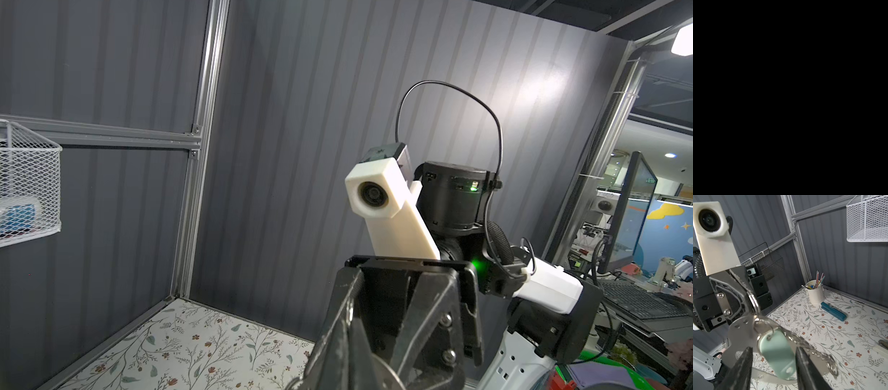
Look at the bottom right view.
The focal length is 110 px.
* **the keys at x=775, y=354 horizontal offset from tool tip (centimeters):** right by 0.2
